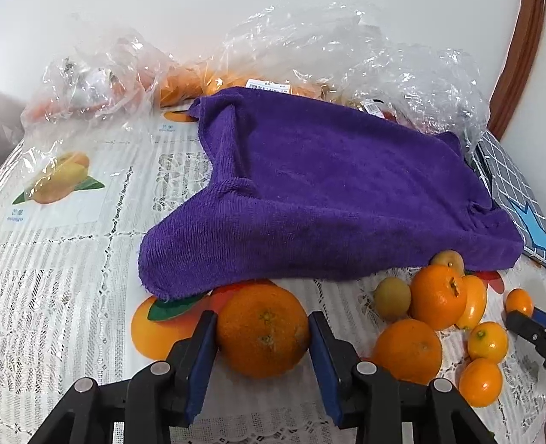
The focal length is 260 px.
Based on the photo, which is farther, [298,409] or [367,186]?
[367,186]

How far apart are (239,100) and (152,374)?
0.233m

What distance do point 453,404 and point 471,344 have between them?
0.118 meters

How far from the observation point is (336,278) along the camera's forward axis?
157mm

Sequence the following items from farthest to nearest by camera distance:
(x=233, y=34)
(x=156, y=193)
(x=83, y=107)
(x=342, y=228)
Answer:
1. (x=233, y=34)
2. (x=83, y=107)
3. (x=156, y=193)
4. (x=342, y=228)

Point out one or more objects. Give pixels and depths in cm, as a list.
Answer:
- large orange (262, 329): 9.8 cm
- purple towel (332, 193): 21.5 cm

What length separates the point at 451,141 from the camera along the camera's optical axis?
34.3cm

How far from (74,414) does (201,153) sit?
0.709ft

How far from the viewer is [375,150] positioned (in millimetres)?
304

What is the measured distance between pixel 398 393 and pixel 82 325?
0.465ft

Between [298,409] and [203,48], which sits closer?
[298,409]

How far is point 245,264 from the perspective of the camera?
0.455 feet

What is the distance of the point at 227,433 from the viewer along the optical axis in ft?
0.278

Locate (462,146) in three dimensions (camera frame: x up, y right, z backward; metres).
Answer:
(0.141, 0.332, -0.362)

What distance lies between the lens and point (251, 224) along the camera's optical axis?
131 mm

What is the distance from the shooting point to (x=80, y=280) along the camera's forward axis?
11.8cm

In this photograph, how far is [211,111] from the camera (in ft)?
0.699

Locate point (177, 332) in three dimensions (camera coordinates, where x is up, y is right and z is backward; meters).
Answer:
(-0.052, -0.045, -0.112)
